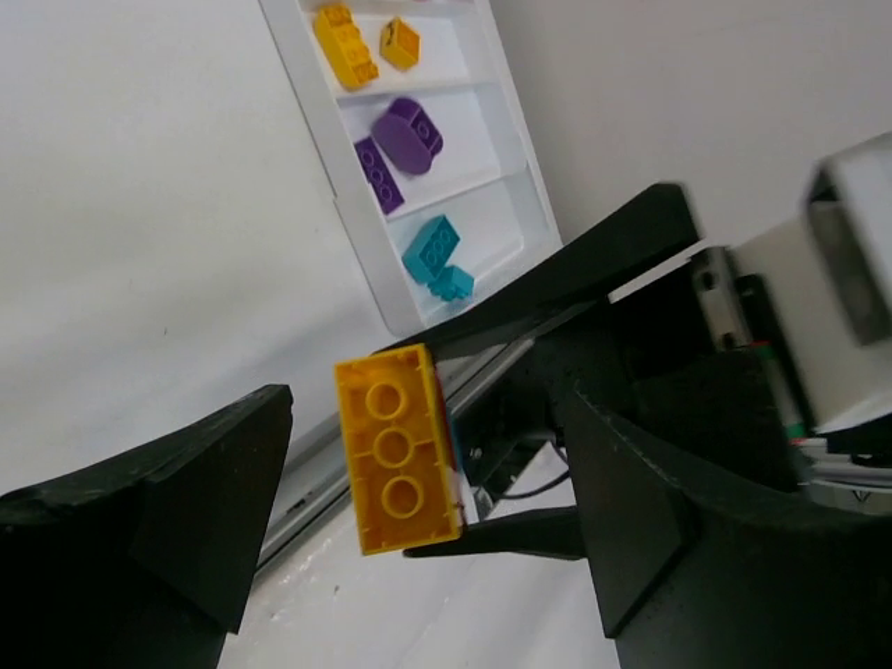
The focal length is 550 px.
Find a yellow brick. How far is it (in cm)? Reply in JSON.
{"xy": [396, 459], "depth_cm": 17.8}
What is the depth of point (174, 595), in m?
0.087
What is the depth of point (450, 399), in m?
0.559
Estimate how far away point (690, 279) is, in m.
0.176
